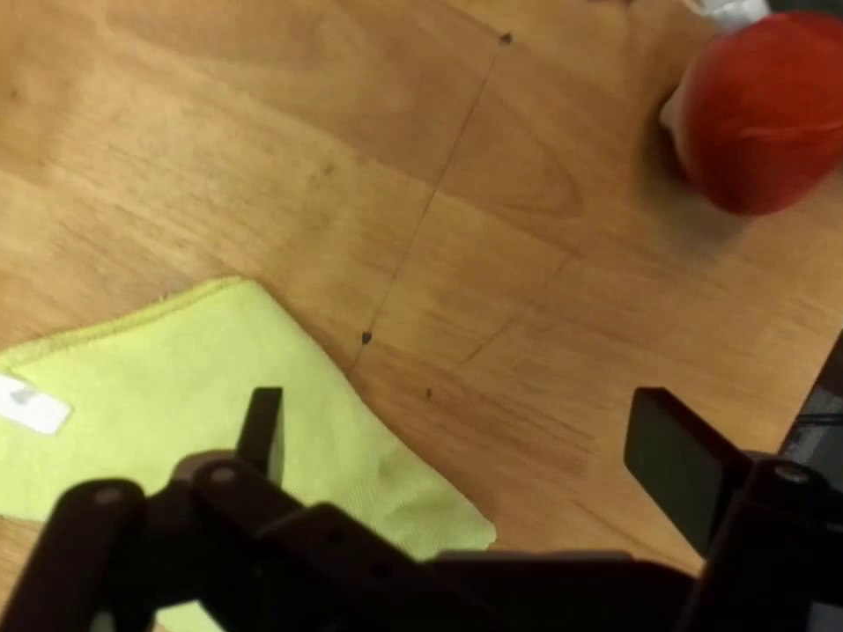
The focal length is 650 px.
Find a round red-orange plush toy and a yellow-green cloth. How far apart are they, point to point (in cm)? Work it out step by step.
Round red-orange plush toy: at (762, 111), depth ≈ 23.8 cm
Yellow-green cloth: at (155, 372), depth ≈ 30.6 cm
Difference across the image ≈ 26.3 cm
Depth difference = 30.6 - 23.8 = 6.8 cm
Distance = sqrt(difference across the image^2 + depth difference^2) = sqrt(26.3^2 + 6.8^2) = 27.2 cm
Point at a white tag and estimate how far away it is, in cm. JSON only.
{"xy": [6, 397], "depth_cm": 29.9}
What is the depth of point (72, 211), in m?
0.298
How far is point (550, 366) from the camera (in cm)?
33.1
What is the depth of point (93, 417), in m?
0.303
